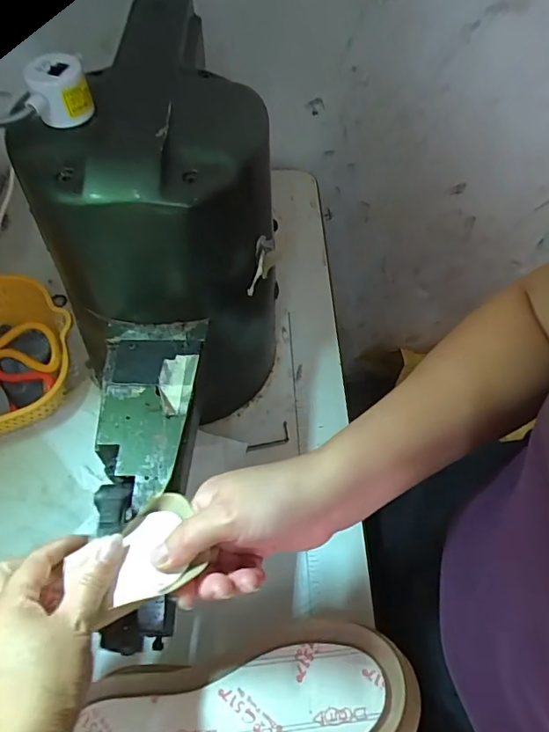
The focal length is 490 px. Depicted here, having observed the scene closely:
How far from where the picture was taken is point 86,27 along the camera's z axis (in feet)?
2.24

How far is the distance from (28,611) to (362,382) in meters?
1.26

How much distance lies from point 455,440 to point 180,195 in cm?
25.7

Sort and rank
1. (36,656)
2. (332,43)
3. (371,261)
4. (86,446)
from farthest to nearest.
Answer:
(371,261) > (332,43) > (86,446) > (36,656)

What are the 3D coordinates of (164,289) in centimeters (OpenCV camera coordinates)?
(-9.6, -6.7, 43.2)

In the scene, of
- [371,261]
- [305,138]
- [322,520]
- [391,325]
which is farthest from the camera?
[391,325]

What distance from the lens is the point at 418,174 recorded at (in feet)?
3.00

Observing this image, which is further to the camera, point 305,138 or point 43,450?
point 305,138

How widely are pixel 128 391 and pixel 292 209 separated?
0.50m

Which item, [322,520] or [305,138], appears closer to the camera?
[322,520]

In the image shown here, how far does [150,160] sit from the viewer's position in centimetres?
34.2

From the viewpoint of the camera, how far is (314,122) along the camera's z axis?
806mm

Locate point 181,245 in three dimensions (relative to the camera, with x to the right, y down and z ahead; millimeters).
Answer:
(-74, -96, 393)

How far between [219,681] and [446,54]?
0.83 m

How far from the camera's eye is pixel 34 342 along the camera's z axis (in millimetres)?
613

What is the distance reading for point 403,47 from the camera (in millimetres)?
724

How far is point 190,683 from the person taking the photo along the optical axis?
14.78 inches

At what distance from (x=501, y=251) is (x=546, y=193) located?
0.15m

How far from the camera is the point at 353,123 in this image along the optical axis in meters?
0.82

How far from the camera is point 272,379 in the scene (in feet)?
2.05

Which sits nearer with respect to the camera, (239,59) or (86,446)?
(86,446)

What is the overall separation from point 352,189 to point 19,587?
0.85 meters

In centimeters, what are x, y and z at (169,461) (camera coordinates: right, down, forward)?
(-7.9, 7.2, 37.0)
